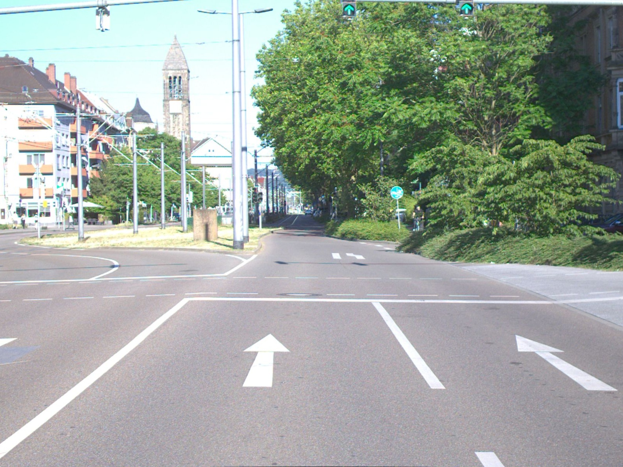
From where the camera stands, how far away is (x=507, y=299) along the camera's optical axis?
2212 centimetres

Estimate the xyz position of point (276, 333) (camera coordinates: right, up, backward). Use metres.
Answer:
(-0.42, -1.19, -15.98)

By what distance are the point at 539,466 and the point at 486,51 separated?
2277 inches

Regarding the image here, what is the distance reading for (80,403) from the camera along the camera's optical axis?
34.4ft

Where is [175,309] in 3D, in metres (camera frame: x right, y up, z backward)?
(-2.00, -1.10, -19.59)

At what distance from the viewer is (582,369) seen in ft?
42.6

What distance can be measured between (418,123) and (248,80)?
67.5 ft

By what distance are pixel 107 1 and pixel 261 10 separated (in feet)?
72.7

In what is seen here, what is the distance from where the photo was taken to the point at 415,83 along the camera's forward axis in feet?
225

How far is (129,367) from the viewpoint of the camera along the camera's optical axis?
12617mm

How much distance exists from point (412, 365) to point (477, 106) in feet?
183

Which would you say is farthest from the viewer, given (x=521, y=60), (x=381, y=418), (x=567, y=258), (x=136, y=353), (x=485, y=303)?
(x=521, y=60)

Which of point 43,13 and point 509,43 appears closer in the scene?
point 43,13

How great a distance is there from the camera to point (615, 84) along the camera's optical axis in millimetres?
65008

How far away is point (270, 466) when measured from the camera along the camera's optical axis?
8.04 meters

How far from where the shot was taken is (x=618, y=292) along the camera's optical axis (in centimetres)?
2290

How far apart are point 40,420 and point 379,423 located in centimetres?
245

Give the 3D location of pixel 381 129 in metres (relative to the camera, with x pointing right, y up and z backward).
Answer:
(3.62, 5.35, -68.70)

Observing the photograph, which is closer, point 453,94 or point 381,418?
point 381,418

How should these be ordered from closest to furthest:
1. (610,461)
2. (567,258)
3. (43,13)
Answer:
1. (610,461)
2. (43,13)
3. (567,258)

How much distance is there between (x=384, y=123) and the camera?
68.6 m

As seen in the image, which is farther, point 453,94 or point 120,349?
point 453,94

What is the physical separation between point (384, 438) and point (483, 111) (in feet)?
197
